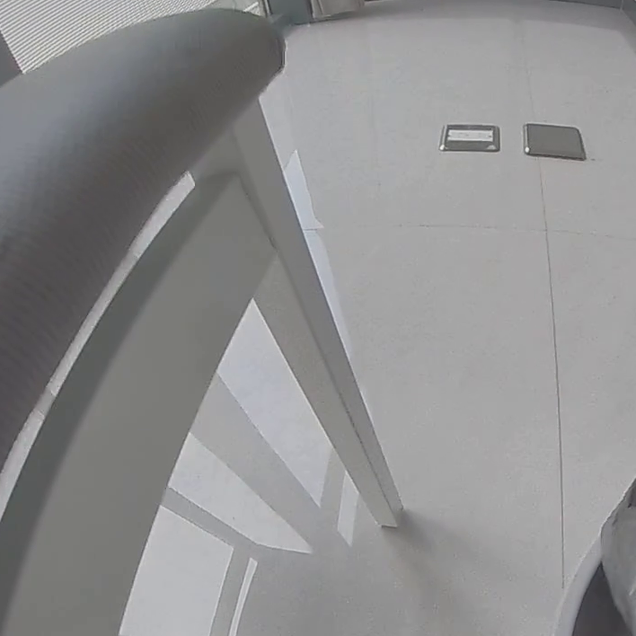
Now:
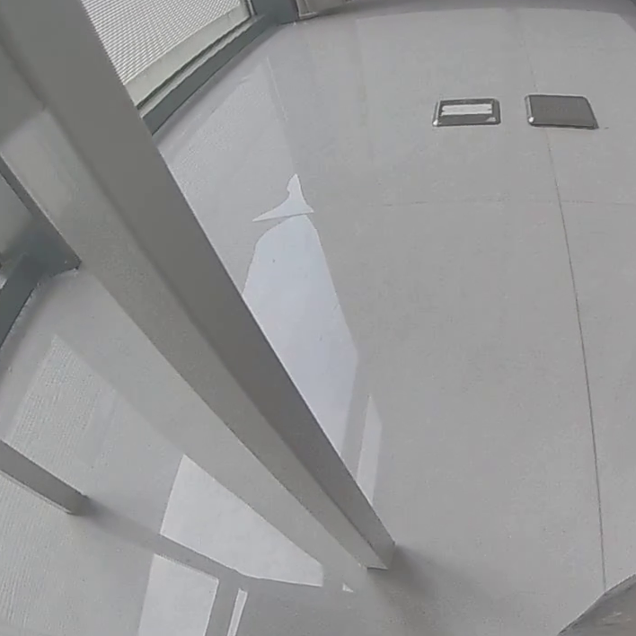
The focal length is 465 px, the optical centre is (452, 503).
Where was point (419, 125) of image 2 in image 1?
[425, 149]
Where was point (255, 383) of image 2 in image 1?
[341, 389]
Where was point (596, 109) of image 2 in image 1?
[587, 140]
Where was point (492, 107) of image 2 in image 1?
[493, 134]
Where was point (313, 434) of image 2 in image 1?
[363, 422]
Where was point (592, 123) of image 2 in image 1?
[581, 154]
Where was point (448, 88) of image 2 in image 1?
[454, 112]
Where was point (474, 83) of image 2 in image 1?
[478, 107]
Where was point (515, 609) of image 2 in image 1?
[493, 561]
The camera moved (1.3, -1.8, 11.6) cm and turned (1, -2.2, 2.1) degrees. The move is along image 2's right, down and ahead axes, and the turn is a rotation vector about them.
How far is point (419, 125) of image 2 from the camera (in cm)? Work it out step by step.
Same point in image 1: (425, 149)
Lens distortion: too large to triangulate
Depth by eye ≈ 68.2 cm
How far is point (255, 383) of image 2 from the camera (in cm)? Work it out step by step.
Same point in image 1: (341, 389)
Lens distortion: too large to triangulate
Depth by eye ≈ 16.0 cm
